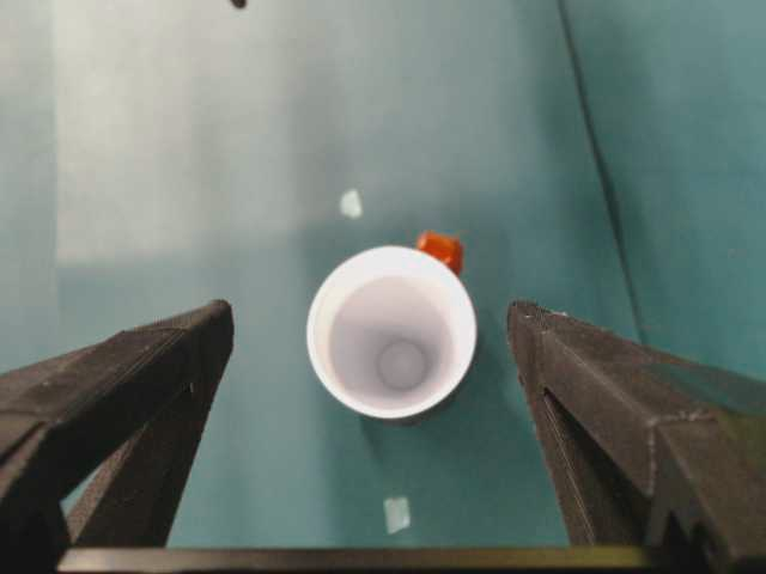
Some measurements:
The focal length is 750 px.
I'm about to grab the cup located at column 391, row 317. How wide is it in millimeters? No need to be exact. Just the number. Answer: 79
